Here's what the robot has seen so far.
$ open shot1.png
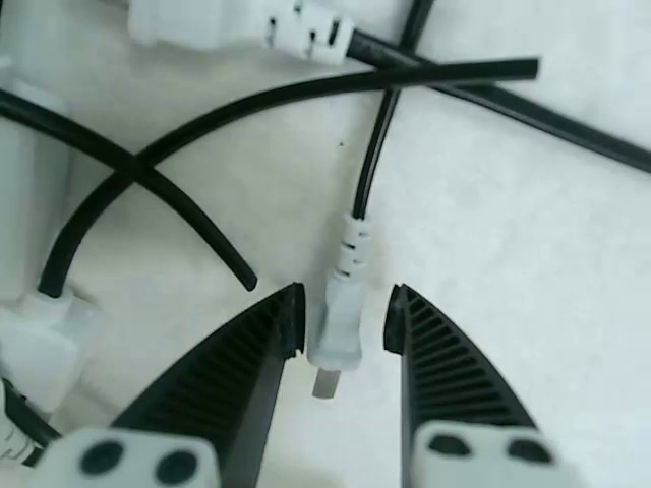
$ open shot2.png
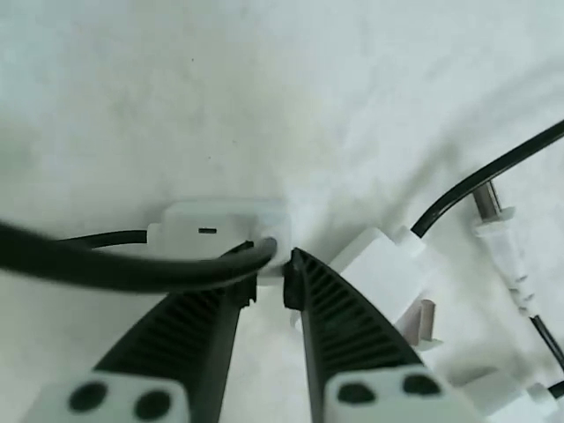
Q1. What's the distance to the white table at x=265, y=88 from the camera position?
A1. 145 millimetres

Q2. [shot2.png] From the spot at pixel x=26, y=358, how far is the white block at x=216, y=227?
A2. 102 millimetres

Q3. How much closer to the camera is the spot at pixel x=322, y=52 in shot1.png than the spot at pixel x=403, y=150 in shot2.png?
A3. 57 millimetres

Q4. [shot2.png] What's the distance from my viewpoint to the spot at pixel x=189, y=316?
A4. 98 millimetres

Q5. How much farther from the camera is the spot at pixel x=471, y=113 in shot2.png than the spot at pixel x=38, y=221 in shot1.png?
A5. 43 millimetres

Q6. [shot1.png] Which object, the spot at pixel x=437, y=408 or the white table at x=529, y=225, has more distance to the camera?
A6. the white table at x=529, y=225

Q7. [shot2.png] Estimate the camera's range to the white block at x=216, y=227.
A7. 144 millimetres

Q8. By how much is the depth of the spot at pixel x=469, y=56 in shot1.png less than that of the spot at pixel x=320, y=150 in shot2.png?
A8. 53 millimetres

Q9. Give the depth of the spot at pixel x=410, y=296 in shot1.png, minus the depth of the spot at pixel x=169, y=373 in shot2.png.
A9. 38 millimetres

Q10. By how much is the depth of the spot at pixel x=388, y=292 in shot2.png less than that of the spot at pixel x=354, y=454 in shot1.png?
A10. 35 millimetres

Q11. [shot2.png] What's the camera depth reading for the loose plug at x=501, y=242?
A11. 143 millimetres

